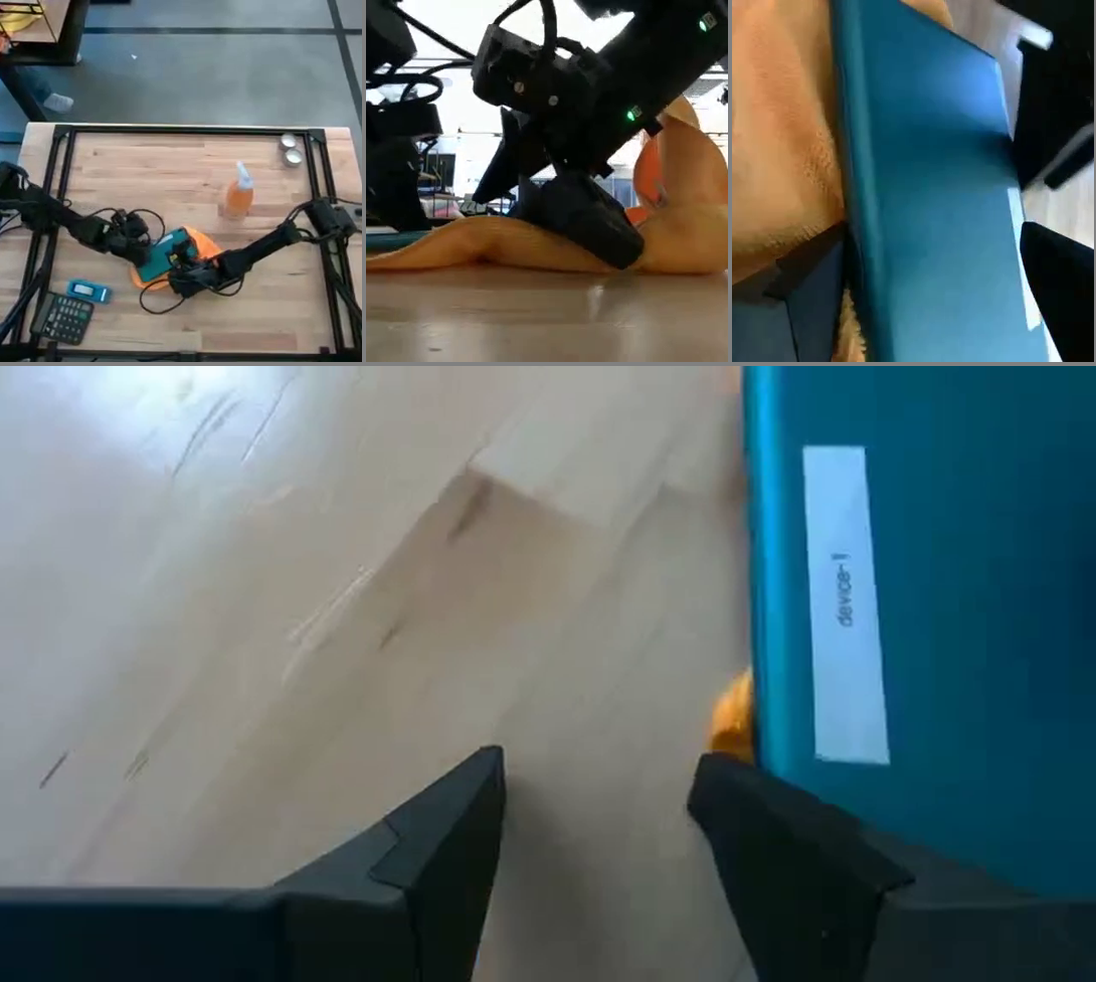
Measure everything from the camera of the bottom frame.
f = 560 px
Operator: Determine the vertical component, in the gripper camera image, of the white label at 846,605's offset from the gripper's pointing line. Measure in inches. Count down as positive.
Robot: -1.4
Operator: Lateral shift needed to align the end effector with the white label at 846,605 in inches? Positive means right.
Robot: +1.6
